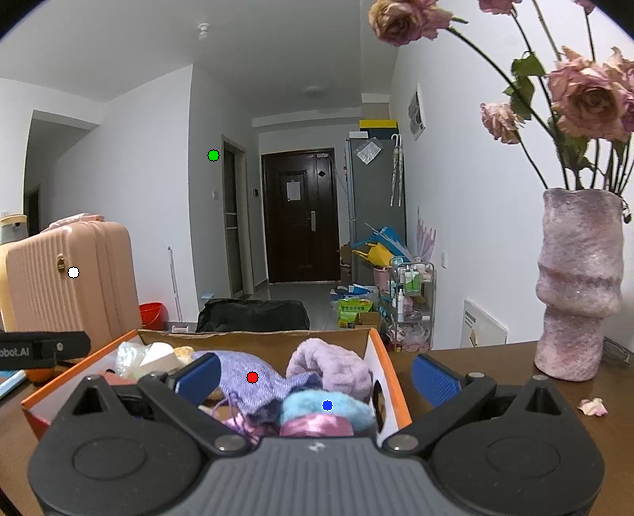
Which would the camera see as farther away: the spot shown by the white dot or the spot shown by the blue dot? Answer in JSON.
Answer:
{"value": "spot shown by the white dot"}
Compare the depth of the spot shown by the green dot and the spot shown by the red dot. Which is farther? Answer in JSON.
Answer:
{"value": "spot shown by the green dot"}
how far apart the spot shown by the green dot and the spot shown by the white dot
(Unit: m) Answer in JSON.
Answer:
{"value_m": 3.019}
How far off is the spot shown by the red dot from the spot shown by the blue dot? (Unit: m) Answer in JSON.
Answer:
{"value_m": 0.068}
